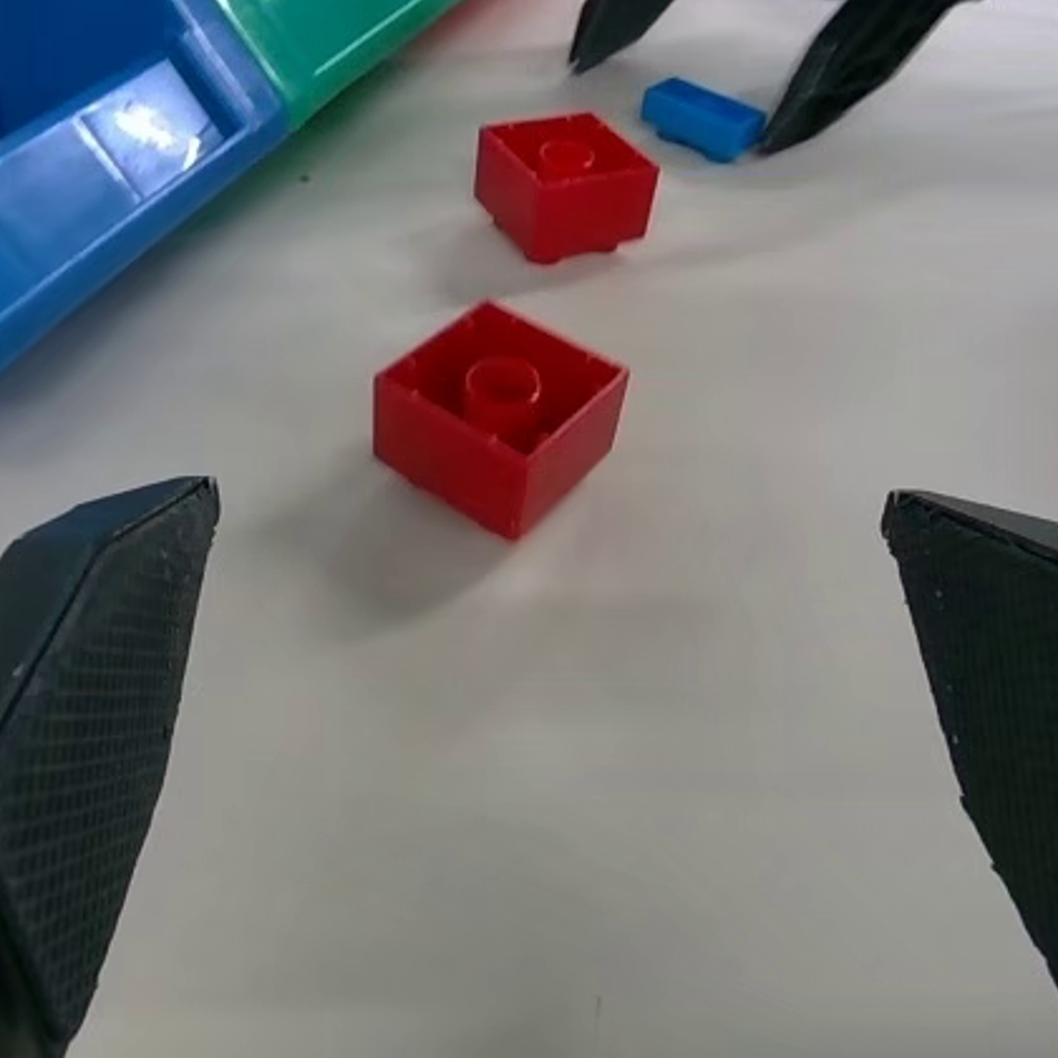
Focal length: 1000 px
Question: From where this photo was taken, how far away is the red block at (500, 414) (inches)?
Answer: about 6.5 in

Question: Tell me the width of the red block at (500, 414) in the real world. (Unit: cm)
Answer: about 3.8 cm

